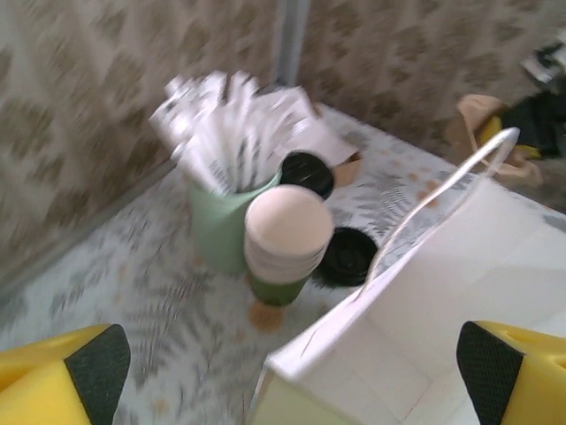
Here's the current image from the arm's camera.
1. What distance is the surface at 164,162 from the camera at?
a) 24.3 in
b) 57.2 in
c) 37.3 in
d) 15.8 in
a) 24.3 in
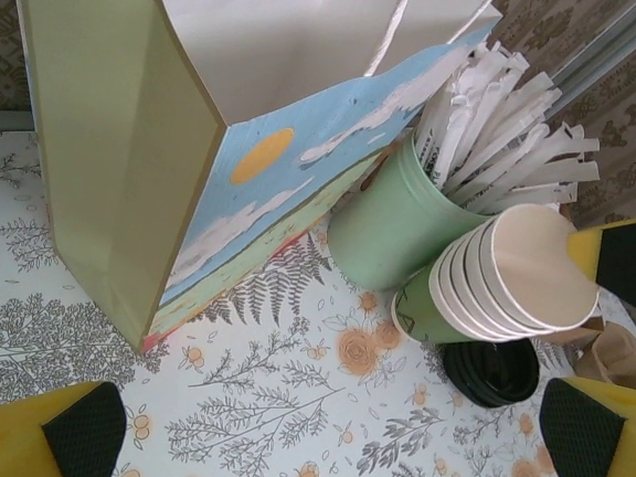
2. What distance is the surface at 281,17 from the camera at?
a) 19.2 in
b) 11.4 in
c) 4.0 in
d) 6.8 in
b) 11.4 in
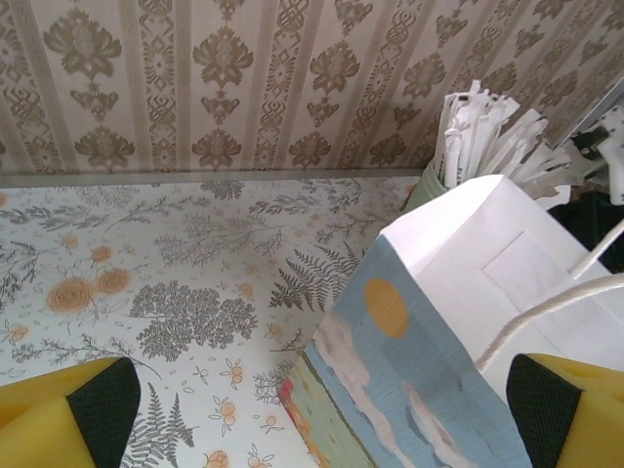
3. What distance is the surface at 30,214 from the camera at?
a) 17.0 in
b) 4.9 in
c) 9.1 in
a) 17.0 in
